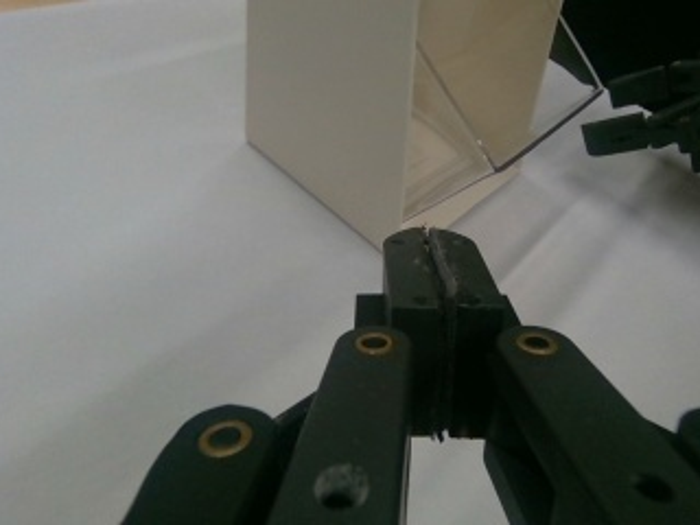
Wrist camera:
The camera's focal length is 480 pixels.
<question>Depth to the spot at 237,425, please.
[A] 6.2 centimeters
[B] 3.4 centimeters</question>
<answer>A</answer>
<question>distance from camera to the spot at 351,123?
[A] 10.2 centimeters
[B] 105.0 centimeters
[C] 48.3 centimeters
[D] 22.3 centimeters</question>
<answer>D</answer>
<question>Checking: how far is the spot at 392,141 from my camera right now?
[A] 30.7 centimeters
[B] 14.3 centimeters
[C] 9.7 centimeters
[D] 20.9 centimeters</question>
<answer>D</answer>
<question>Along the viewing direction, how far away is the box at 335,108?
[A] 22.5 centimeters
[B] 96.1 centimeters
[C] 46.5 centimeters
[D] 198.7 centimeters</question>
<answer>A</answer>
